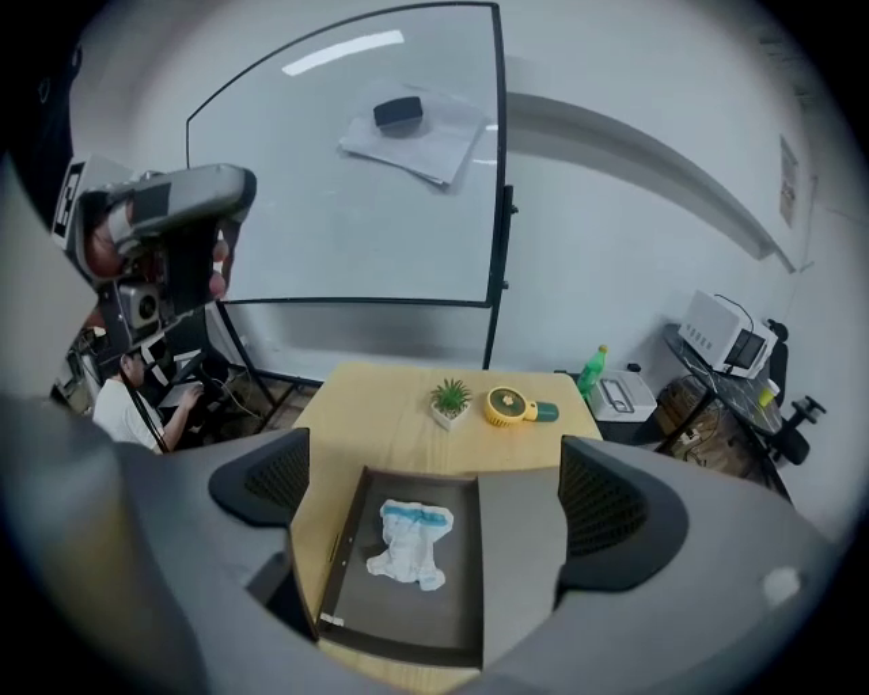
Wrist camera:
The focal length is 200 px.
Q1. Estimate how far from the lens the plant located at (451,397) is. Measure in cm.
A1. 34.9 cm.

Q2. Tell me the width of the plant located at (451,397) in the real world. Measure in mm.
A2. 62 mm.

